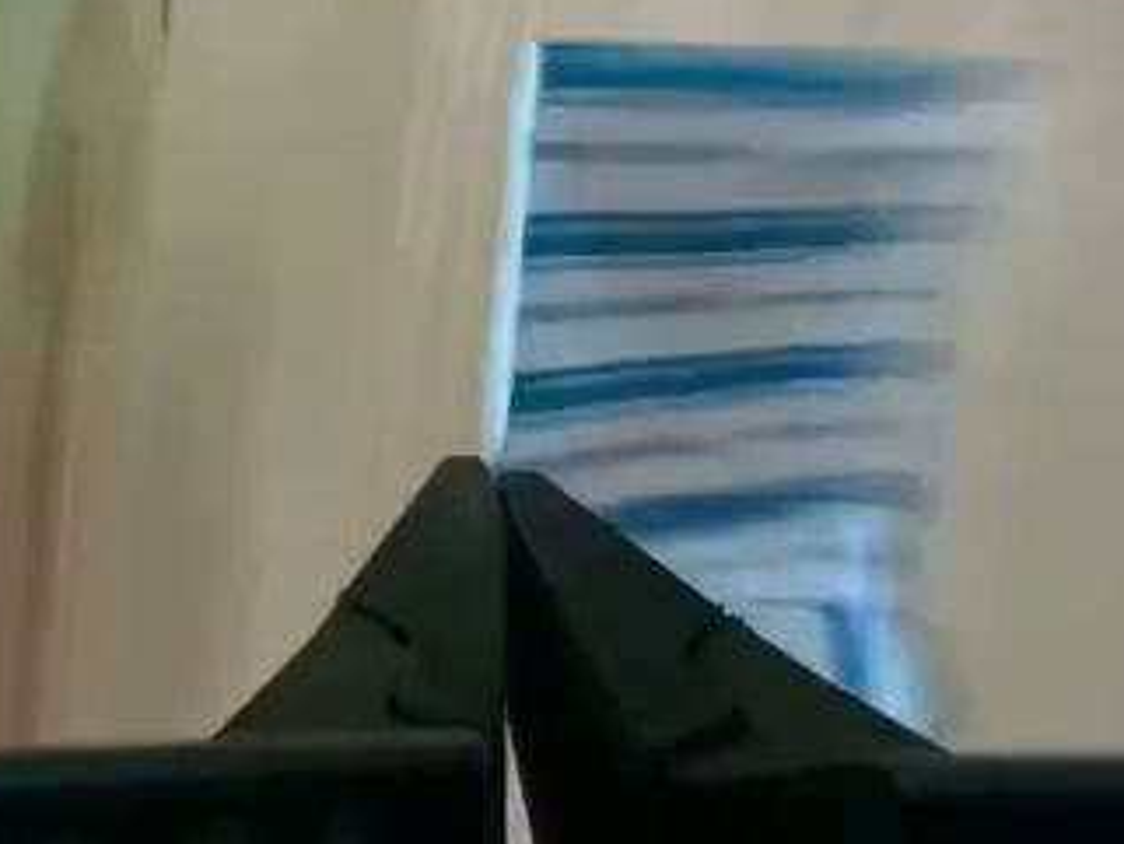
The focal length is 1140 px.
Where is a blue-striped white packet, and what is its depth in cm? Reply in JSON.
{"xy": [758, 180], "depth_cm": 16.9}
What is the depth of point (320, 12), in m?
0.185
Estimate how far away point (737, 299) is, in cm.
17.0
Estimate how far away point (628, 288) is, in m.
0.173
